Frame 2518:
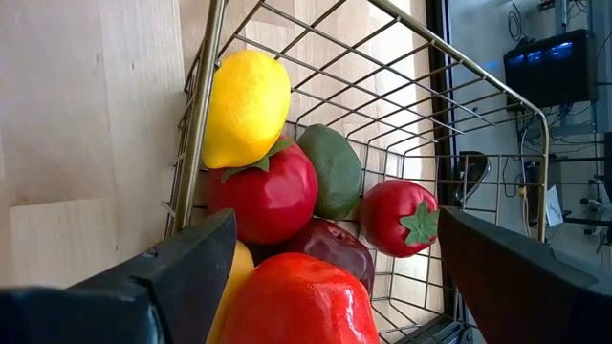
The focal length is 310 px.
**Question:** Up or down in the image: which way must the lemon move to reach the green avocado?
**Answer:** Down.

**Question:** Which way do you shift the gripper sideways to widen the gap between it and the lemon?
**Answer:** Right.

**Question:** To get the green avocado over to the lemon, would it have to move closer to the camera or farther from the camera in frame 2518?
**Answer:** Closer.

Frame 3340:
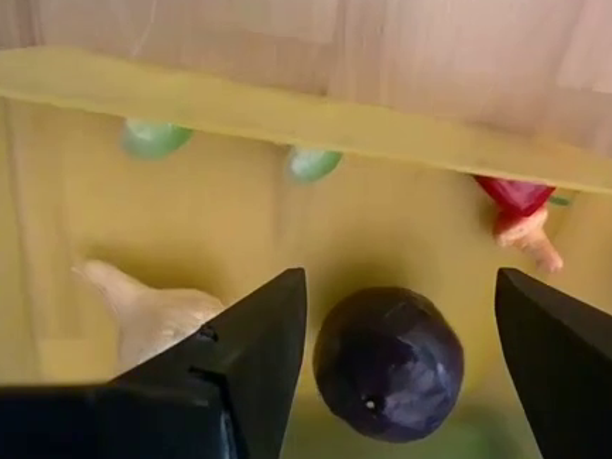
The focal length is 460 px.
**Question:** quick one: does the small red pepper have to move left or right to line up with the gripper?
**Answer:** Left.

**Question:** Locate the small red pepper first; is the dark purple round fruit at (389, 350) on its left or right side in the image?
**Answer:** Left.

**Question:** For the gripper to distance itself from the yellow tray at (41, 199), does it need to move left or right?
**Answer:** Right.

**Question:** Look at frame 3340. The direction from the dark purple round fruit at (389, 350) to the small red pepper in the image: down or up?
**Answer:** Up.

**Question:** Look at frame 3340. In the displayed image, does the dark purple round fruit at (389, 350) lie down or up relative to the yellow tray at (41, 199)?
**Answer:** Down.

